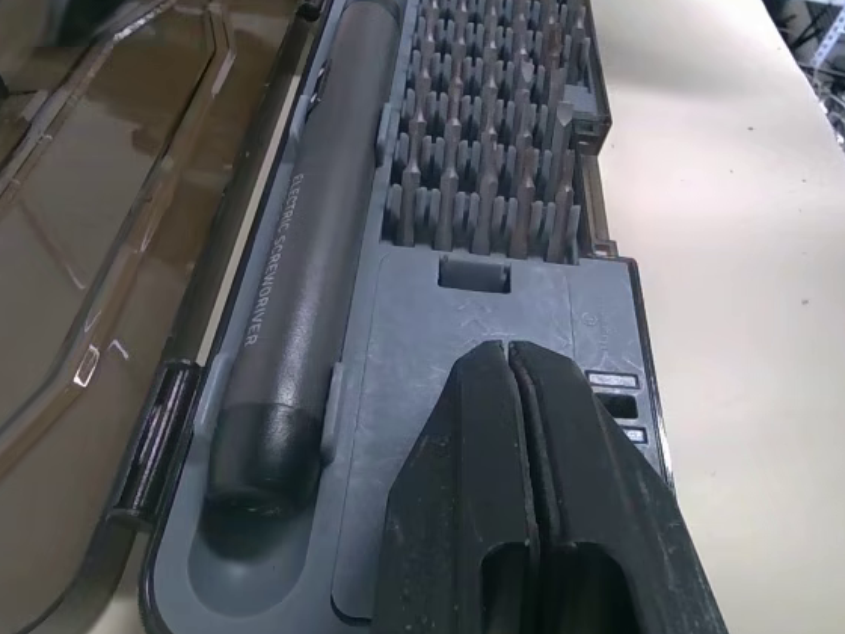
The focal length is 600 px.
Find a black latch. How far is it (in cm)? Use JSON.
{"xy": [168, 409], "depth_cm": 10.3}
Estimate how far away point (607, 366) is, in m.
0.12
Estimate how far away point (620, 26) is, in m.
0.21
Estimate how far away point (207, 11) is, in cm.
17.8
